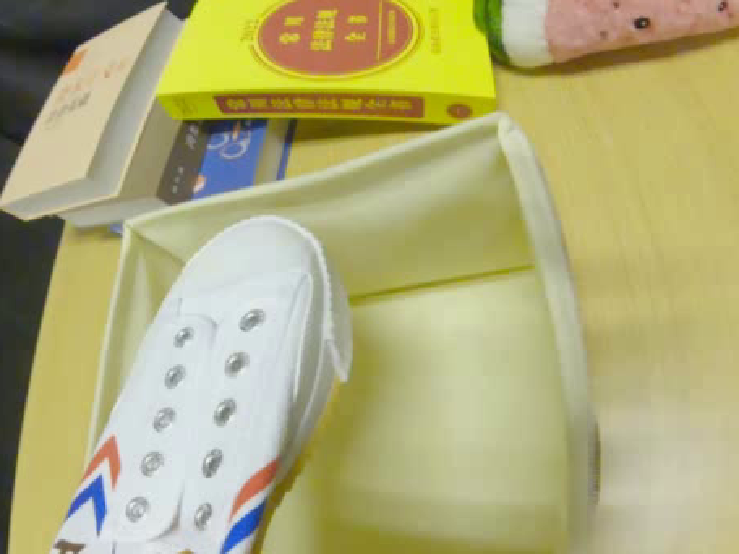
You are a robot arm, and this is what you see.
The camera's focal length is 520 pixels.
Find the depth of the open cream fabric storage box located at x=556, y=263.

Roughly 15.7 cm.

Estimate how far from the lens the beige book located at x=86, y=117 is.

Roughly 39.8 cm.

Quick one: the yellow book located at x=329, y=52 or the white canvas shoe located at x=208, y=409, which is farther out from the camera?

The yellow book.

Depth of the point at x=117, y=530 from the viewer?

Roughly 12.2 cm.

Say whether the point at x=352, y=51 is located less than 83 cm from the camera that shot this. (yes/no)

Yes.

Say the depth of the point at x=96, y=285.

Roughly 50.8 cm.

